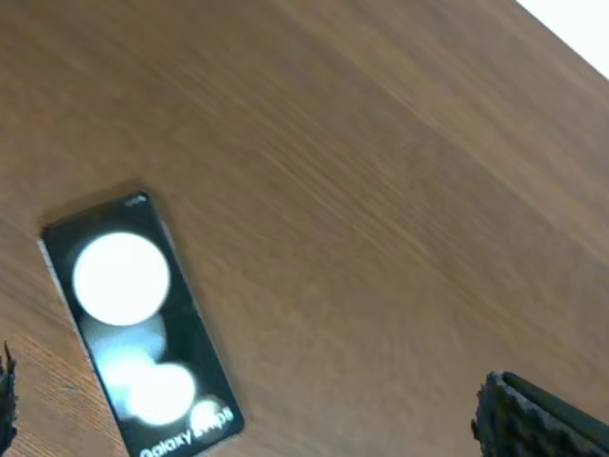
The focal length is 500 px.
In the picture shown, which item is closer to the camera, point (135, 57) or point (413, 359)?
point (135, 57)

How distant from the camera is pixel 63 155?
0.984ft

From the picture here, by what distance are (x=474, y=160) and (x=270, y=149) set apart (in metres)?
0.165

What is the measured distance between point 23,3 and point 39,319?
0.203 meters

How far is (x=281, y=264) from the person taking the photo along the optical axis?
340mm

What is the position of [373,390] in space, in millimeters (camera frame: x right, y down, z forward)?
(46, 111, 350)

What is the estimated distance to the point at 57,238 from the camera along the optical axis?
0.288 m

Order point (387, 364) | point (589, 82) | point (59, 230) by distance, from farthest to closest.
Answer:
1. point (589, 82)
2. point (387, 364)
3. point (59, 230)

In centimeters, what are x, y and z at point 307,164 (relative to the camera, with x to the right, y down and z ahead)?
(0.1, -4.5, 35.5)

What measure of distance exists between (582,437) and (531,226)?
0.366 meters

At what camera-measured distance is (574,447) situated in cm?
7.6

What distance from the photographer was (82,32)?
1.026 feet

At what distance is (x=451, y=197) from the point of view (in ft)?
1.284

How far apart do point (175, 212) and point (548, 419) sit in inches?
10.66

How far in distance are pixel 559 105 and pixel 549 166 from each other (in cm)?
5.6

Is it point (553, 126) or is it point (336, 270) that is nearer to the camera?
point (336, 270)

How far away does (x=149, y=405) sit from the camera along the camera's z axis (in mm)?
293

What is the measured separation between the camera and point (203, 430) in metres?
0.303

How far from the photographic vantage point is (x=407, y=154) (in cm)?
38.3

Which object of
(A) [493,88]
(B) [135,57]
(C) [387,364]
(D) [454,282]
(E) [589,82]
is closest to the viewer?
(B) [135,57]

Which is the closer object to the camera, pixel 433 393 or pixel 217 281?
pixel 217 281

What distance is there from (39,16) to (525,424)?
347 millimetres

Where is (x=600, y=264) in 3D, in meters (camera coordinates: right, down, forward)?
(0.240, 0.029, 0.430)
